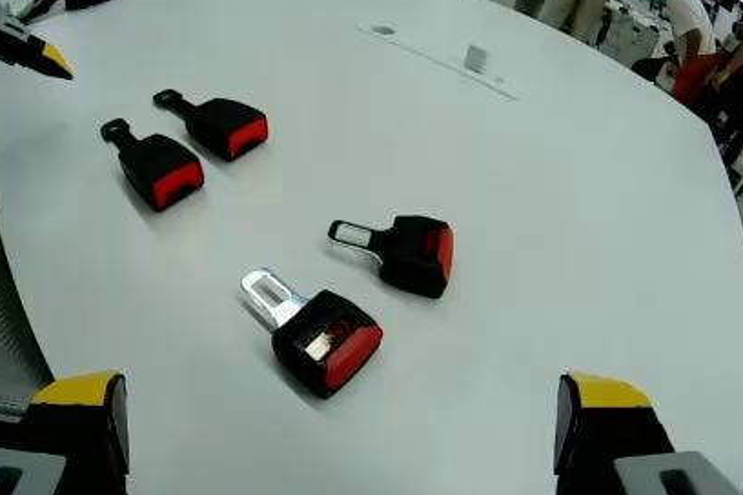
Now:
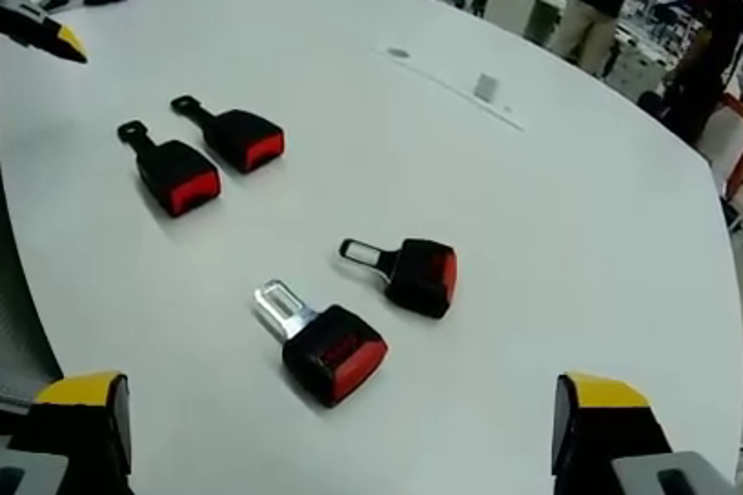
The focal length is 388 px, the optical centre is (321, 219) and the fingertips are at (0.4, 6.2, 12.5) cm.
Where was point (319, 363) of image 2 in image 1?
[311, 353]
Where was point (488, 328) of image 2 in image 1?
[486, 305]
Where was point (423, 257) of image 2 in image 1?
[417, 234]
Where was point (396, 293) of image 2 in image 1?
[390, 274]
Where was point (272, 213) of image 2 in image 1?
[257, 200]
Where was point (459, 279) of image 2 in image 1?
[456, 255]
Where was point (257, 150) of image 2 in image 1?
[241, 137]
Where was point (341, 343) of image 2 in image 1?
[333, 329]
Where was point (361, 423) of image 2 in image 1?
[359, 412]
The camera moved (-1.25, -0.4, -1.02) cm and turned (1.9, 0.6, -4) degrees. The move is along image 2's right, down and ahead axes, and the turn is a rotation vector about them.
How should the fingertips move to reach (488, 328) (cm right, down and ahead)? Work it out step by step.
Match in image 1: (486, 305)
Lens distortion: noticeable, but triangulation still works here
Without the rotation = (486, 305) rotated by (-1.9, -0.6, 4) degrees = (476, 329)
Parallax in x = 476 − 488 = -12 px
Pixels from centre = 476 − 321 = 155 px
Depth = (focal length × move right − pixels from centre × move ahead) ÷ parallax = (388 × (-1.25) − 155 × (-1.02)) ÷ (-12) = (-485 − (-158.1)) ÷ (-12) = -326.9 ÷ (-12) = 27.2 cm
Right of the camera ≈ 12.9 cm
Down from the camera ≈ 8.4 cm
From the fingertips = (right, down, depth) − fingertips = (12.9, 8.4, 27.2) − (0.4, 6.2, 12.5) = (12.5, 2.2, 14.7) cm
Between the fingers? no
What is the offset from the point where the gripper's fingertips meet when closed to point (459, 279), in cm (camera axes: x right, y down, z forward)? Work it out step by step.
Match in image 1: (456, 255)
Lens distortion: too large to triangulate
Depth by eye ≈ 30.6 cm
Right of the camera ≈ 11.5 cm
Down from the camera ≈ 5.0 cm
From the fingertips = (right, down, depth) − fingertips = (11.5, 5.0, 30.6) − (0.4, 6.2, 12.5) = (11.1, -1.2, 18.1) cm
Between the fingers? no
